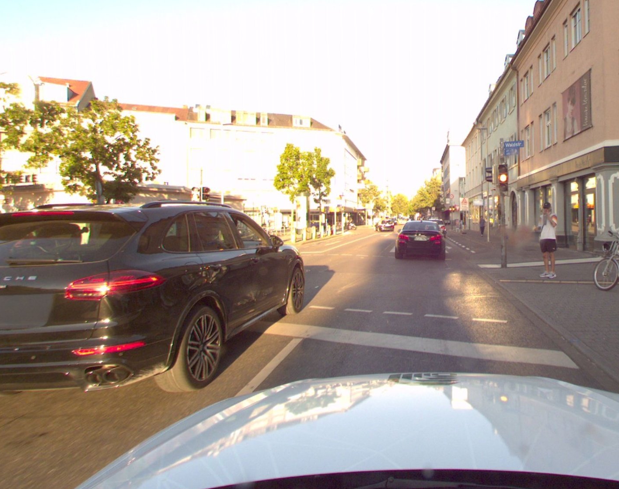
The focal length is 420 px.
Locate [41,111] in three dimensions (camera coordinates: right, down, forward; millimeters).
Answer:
(-16379, -8515, 31619)

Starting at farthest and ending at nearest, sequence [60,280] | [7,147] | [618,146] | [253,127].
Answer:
1. [253,127]
2. [7,147]
3. [618,146]
4. [60,280]

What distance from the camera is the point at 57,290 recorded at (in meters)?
3.39

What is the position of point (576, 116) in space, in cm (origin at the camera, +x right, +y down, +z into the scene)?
(1044, -495, 1445)

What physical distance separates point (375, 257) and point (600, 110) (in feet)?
31.8

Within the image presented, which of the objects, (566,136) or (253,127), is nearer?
(566,136)

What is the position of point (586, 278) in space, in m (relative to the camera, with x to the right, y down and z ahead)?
(6.39, 0.84, 8.66)

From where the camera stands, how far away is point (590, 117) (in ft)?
43.4

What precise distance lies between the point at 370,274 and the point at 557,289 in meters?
5.09

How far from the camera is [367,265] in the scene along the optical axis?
42.9ft

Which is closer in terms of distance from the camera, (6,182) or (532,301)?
(532,301)

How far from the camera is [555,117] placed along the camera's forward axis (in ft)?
56.9

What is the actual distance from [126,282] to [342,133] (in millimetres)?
73013

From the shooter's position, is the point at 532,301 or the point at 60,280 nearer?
the point at 60,280

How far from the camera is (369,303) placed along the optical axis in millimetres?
7384

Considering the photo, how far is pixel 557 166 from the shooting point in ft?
54.5

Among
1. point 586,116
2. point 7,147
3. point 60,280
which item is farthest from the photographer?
point 7,147

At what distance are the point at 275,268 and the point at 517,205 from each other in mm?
22622

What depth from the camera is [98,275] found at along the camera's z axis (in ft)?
11.2

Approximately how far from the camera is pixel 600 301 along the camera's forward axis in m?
6.27

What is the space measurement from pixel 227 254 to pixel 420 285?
5.26 metres

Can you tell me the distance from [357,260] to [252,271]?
1006 cm

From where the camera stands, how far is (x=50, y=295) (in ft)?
11.1
